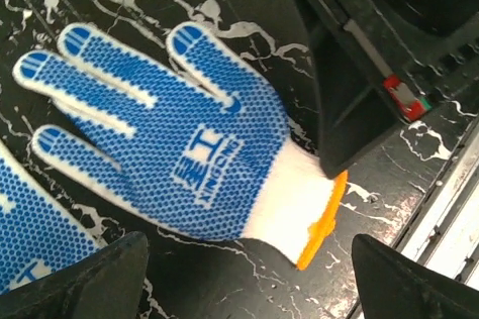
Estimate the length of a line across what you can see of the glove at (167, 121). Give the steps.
Actual size: about 20.9 cm
Edge pixels: (57, 54), (333, 222)
Size in the image = sqrt((333 - 57)^2 + (222 - 54)^2) = 323 px
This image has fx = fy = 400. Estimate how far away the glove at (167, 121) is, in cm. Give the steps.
Depth = focal length * actual size / size in the image = 400 * 20.9 / 323 = 25.9 cm
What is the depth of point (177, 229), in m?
0.254
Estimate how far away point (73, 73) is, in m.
0.252
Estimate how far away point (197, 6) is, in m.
0.280
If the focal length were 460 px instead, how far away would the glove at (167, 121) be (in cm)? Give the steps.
Depth = focal length * actual size / size in the image = 460 * 20.9 / 323 = 29.8 cm
